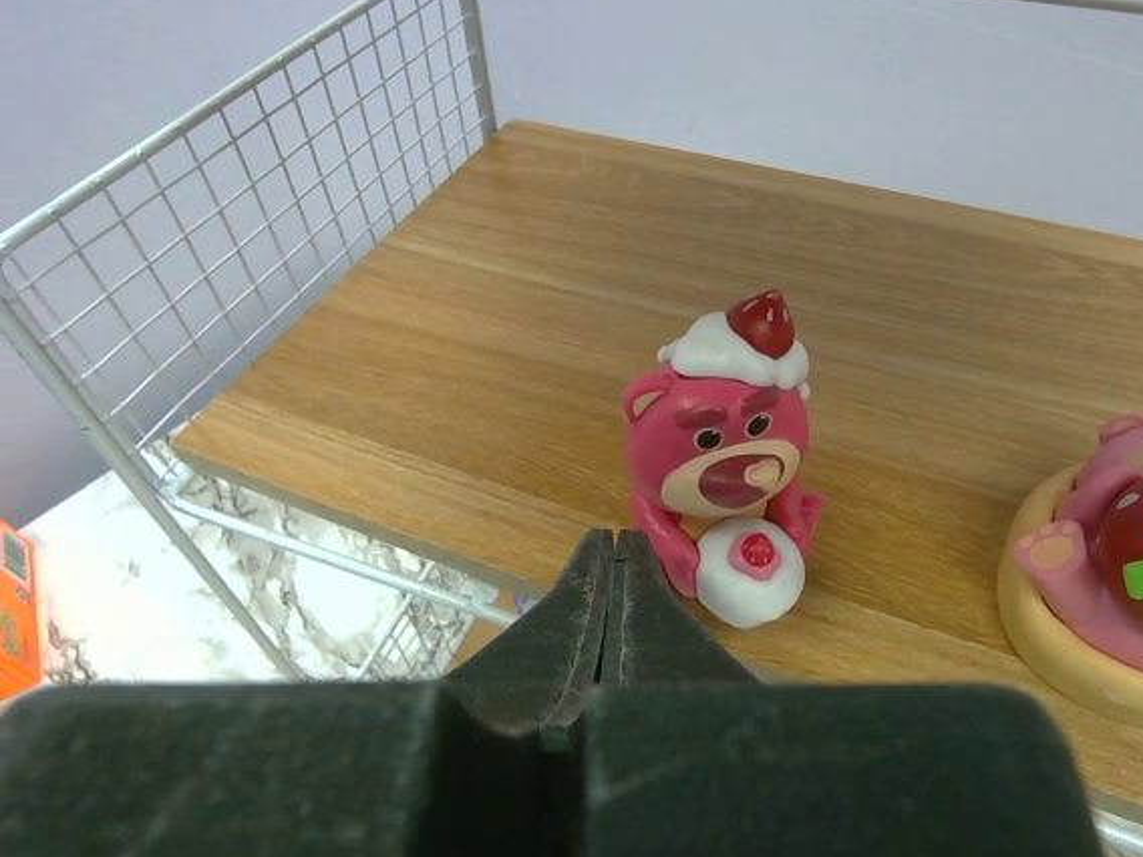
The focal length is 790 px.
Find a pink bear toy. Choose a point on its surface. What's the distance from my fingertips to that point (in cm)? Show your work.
Where the fingertips would meet: at (617, 551), depth: about 14.9 cm
Pink bear toy: at (717, 421), depth: about 14.0 cm
Forward = object depth - fingertip depth = 14.0 - 14.9 = -0.9 cm
Right of the fingertips: about 1.8 cm
Down from the fingertips: about -2.4 cm
Distance = sqrt(forward^2 + right^2 + down^2) = sqrt((-0.9)^2 + 1.8^2 + (-2.4)^2) = 3.1 cm
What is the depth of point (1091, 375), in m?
0.22
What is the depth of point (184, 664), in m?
0.44
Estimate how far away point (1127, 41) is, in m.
0.36
